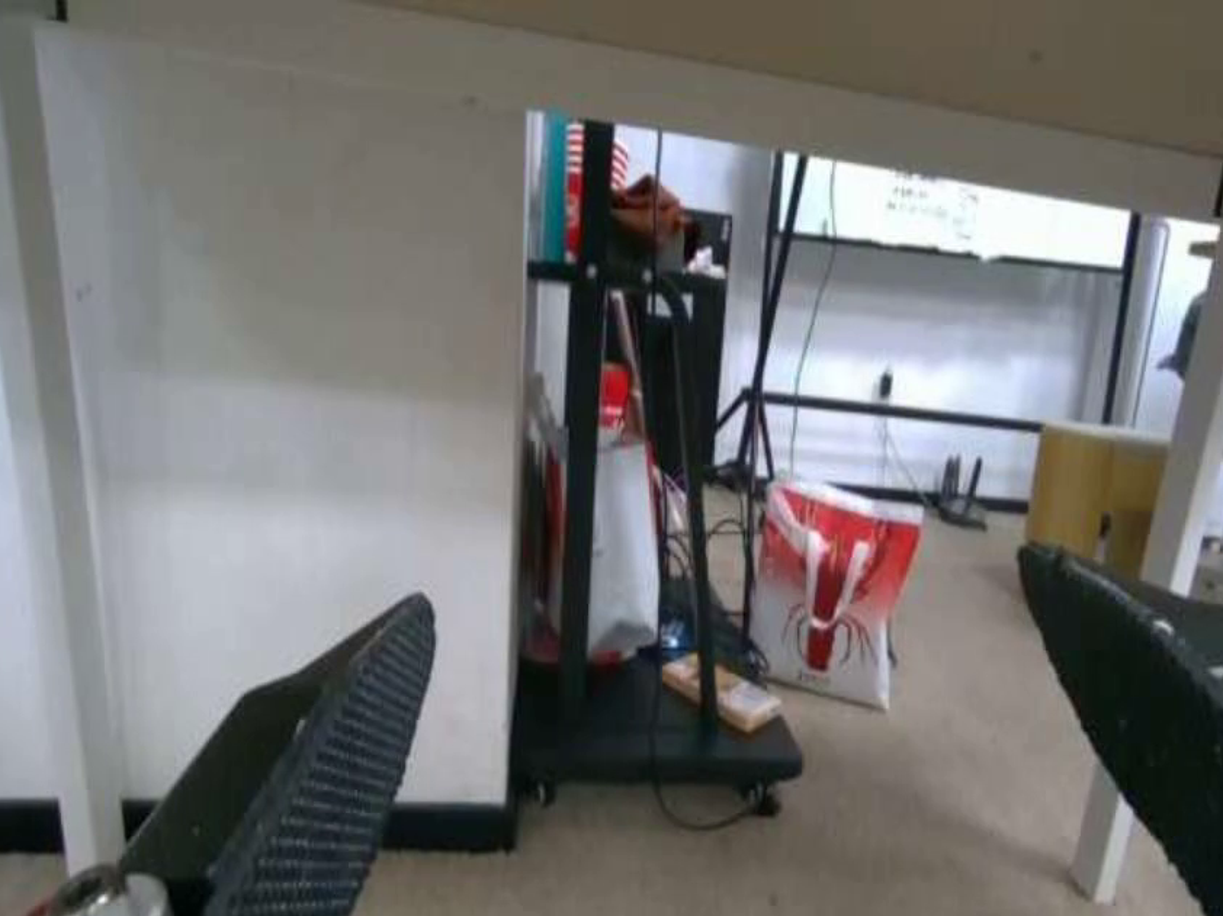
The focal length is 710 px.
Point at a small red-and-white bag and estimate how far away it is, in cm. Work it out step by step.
Pixel: (831, 611)
Endpoints: (755, 577), (896, 604)
Size in the image = √((896 - 755)² + (604 - 577)²) = 144 px
True size ≈ 26.6 cm
Depth = focal length × true size / size in the image = 710 × 26.6 / 144 = 131.2 cm
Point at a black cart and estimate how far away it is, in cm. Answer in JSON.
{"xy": [697, 581], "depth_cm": 99.9}
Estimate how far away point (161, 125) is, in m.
0.69
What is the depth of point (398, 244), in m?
0.74
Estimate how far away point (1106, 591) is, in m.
0.10
